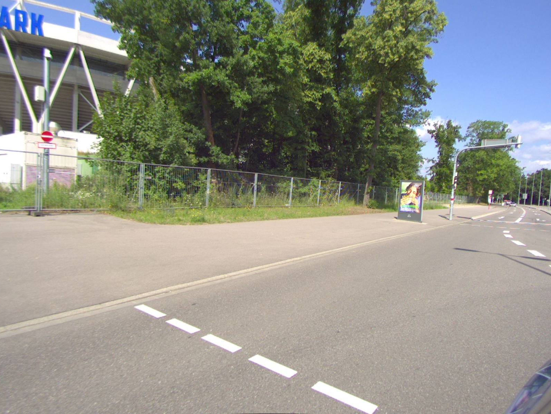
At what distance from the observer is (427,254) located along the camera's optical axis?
29.9 ft

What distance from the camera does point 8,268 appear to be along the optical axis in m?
5.52

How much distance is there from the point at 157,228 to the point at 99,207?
4.57m

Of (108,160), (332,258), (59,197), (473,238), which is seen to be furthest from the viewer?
(108,160)

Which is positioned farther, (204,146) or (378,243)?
(204,146)

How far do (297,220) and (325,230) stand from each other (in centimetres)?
289

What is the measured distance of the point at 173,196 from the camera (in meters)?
16.7

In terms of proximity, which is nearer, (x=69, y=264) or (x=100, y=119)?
(x=69, y=264)

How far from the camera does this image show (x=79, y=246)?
738cm

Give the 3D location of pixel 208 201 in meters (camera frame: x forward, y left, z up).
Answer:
(16.49, 3.23, 0.23)

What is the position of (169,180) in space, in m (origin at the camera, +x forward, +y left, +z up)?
(16.11, 4.99, 1.22)

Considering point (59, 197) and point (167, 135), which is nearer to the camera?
point (59, 197)

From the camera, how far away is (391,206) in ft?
103

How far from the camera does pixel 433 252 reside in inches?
369

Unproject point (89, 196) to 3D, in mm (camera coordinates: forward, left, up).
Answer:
(13940, 7633, 417)

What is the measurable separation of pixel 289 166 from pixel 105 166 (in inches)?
579

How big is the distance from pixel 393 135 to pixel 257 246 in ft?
110

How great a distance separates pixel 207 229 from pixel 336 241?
4.05 m

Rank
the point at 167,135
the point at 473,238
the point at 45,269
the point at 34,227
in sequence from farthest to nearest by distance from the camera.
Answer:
the point at 167,135 > the point at 473,238 > the point at 34,227 > the point at 45,269

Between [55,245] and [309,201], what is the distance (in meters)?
18.2

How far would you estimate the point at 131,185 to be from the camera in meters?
16.7

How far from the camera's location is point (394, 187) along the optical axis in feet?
133

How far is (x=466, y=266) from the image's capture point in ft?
25.1
